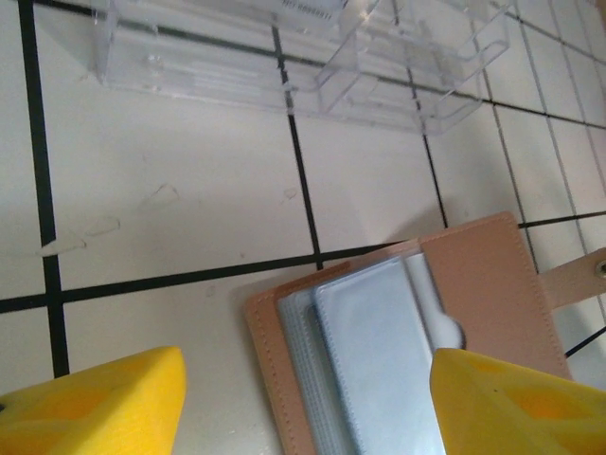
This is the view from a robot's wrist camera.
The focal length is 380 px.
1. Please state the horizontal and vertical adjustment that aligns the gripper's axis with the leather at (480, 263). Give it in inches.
3.5in right / 1.1in down
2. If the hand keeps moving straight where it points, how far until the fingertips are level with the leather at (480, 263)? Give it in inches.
3.8in
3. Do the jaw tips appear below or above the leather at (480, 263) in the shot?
below
